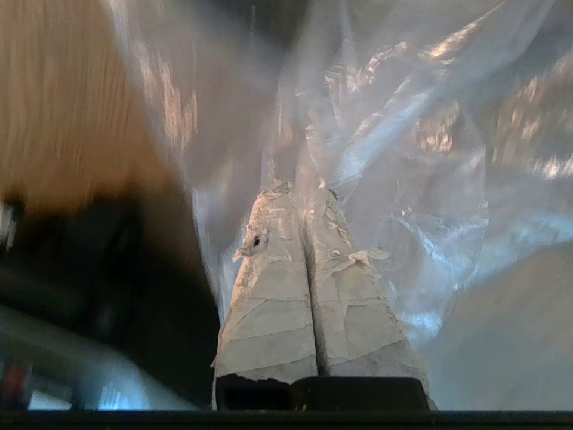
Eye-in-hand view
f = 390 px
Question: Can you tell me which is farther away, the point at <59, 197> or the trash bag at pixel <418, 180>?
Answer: the point at <59, 197>

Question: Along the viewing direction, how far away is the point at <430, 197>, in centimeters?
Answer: roughly 43.9 cm

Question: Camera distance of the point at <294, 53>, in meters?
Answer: roughly 0.418 m

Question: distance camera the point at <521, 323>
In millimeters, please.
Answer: roughly 523 mm

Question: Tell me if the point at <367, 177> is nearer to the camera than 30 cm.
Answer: no

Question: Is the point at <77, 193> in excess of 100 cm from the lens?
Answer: no

